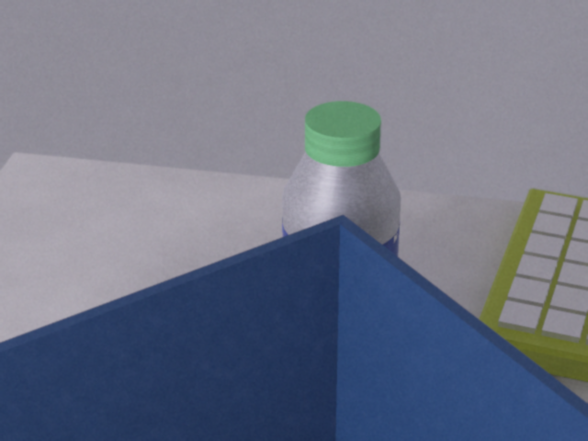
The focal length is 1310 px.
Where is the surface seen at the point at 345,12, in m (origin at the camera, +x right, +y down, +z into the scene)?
(0.101, -0.404, 2.552)

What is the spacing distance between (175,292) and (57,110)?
184.8 cm

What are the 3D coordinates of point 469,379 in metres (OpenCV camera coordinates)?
(0.055, 0.050, 0.409)

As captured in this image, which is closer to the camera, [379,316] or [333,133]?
[379,316]

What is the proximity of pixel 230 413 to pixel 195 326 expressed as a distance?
4.5 cm

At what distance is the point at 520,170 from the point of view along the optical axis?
205.1 centimetres

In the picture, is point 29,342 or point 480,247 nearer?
point 29,342

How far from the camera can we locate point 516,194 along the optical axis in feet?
6.536

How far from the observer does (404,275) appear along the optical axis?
0.422 meters

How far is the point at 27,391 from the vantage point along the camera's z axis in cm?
40.3

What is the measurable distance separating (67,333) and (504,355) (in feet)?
0.433

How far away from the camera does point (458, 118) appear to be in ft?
7.197

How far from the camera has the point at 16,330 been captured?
59.3 cm

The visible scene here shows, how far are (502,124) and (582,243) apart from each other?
1578 mm

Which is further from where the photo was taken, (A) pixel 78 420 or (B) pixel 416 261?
(B) pixel 416 261

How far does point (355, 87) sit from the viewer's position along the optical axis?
228.6 cm

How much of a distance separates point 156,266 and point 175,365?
205 millimetres

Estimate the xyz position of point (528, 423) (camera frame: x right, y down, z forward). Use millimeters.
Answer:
(70, 60, 389)

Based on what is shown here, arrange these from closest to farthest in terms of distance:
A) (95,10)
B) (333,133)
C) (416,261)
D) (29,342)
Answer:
(29,342), (333,133), (416,261), (95,10)

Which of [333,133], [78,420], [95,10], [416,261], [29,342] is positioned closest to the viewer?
[29,342]

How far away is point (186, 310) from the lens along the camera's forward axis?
0.425 m

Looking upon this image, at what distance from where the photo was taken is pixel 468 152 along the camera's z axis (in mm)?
2099

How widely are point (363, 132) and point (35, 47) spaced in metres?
2.004
